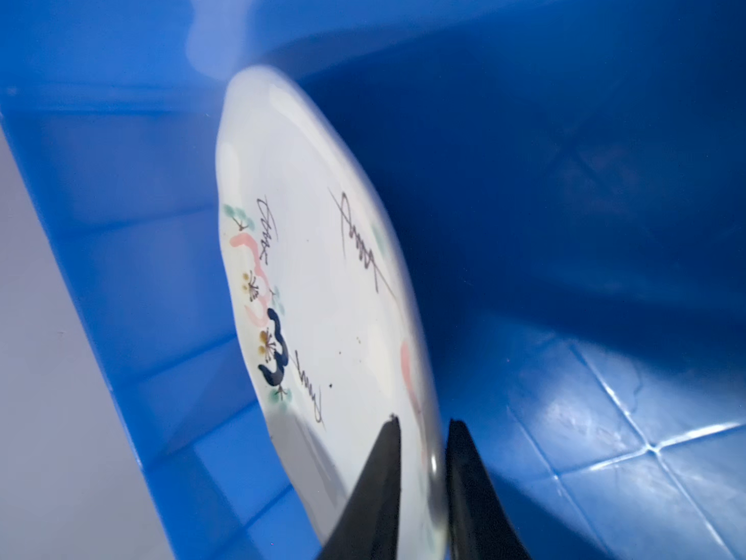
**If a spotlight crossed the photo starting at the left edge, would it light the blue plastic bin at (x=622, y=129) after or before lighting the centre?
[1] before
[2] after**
2

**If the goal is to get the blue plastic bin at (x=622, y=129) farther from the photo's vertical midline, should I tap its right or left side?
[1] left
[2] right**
1

